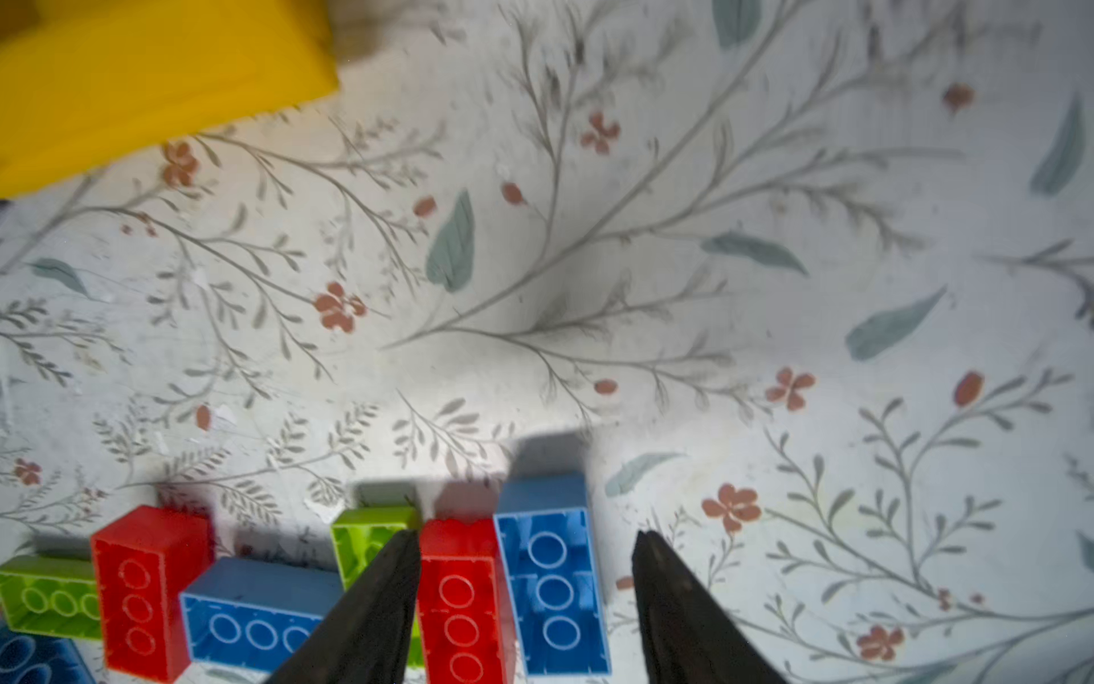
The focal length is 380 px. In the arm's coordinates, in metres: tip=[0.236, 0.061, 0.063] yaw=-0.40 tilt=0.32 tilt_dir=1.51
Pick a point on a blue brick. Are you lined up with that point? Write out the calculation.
Blue brick: at (541, 518)
Where the gripper would land: (548, 451)
Gap right in the image: about -0.001 m
Gap up in the image: about -0.017 m
Image right, in the arm's axes = (cos(yaw), sin(yaw)) = (cos(-0.40), sin(-0.40)) = (0.921, -0.389)
Image up, in the arm's axes = (-sin(yaw), cos(yaw)) = (0.389, 0.921)
Move = gap right * image right + gap up * image up = -0.001 * (0.921, -0.389) + (-0.017) * (0.389, 0.921) = (-0.008, -0.015) m
Goal = tip + move = (0.236, 0.061) + (-0.008, -0.015) = (0.228, 0.046) m
Length of the move = sqrt((-0.008)^2 + (-0.015)^2) = 0.017 m
Lined up (within 0.02 m)? 0.017 < 0.02, so yes
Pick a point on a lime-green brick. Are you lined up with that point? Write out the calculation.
Lime-green brick: at (362, 528)
Where the gripper would land: (548, 451)
Gap right in the image: about -0.074 m
Gap up in the image: about -0.032 m
Image right, in the arm's axes = (cos(yaw), sin(yaw)) = (cos(-0.40), sin(-0.40)) = (0.921, -0.389)
Image up, in the arm's axes = (-sin(yaw), cos(yaw)) = (0.389, 0.921)
Move = gap right * image right + gap up * image up = -0.074 * (0.921, -0.389) + (-0.032) * (0.389, 0.921) = (-0.081, -0.001) m
Goal = tip + move = (0.236, 0.061) + (-0.081, -0.001) = (0.155, 0.060) m
Length of the move = sqrt((-0.081)^2 + (-0.001)^2) = 0.081 m
Lined up (within 0.02 m)? 0.081 >= 0.02, so no
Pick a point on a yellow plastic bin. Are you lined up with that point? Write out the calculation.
Yellow plastic bin: at (119, 74)
Where the gripper would land: (548, 451)
Gap right in the image: about -0.110 m
Gap up in the image: about 0.111 m
Image right, in the arm's axes = (cos(yaw), sin(yaw)) = (cos(-0.40), sin(-0.40)) = (0.921, -0.389)
Image up, in the arm's axes = (-sin(yaw), cos(yaw)) = (0.389, 0.921)
Move = gap right * image right + gap up * image up = -0.110 * (0.921, -0.389) + 0.111 * (0.389, 0.921) = (-0.058, 0.145) m
Goal = tip + move = (0.236, 0.061) + (-0.058, 0.145) = (0.178, 0.206) m
Length of the move = sqrt((-0.058)^2 + 0.145^2) = 0.156 m
Lined up (within 0.02 m)? 0.156 >= 0.02, so no
